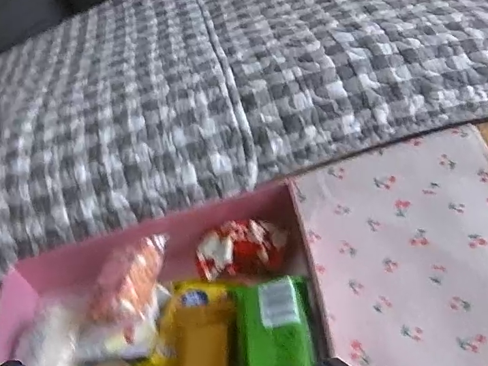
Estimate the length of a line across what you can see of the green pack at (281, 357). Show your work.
True size ≈ 4.8 cm
Edge pixels: (232, 362), (314, 354)
Apparent size = √((314 − 232)² + (362 − 354)²) = 82 px
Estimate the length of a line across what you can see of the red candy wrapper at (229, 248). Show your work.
True size ≈ 6.6 cm
Edge pixels: (196, 252), (286, 243)
Apparent size = √((286 − 196)² + (252 − 243)²) = 90 px
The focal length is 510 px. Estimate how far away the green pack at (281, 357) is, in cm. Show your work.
Depth = focal length × true size ÷ apparent size = 510 × 4.8 ÷ 82 = 29.9 cm
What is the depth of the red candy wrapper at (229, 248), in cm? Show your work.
Depth = focal length × true size ÷ apparent size = 510 × 6.6 ÷ 90 = 37.4 cm
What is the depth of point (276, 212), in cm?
37.7
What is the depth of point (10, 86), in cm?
68.1
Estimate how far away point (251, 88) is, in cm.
43.0
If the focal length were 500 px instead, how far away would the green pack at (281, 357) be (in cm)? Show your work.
Depth = focal length × true size ÷ apparent size = 500 × 4.8 ÷ 82 = 29.3 cm
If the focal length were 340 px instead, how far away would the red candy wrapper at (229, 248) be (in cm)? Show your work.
Depth = focal length × true size ÷ apparent size = 340 × 6.6 ÷ 90 = 24.9 cm
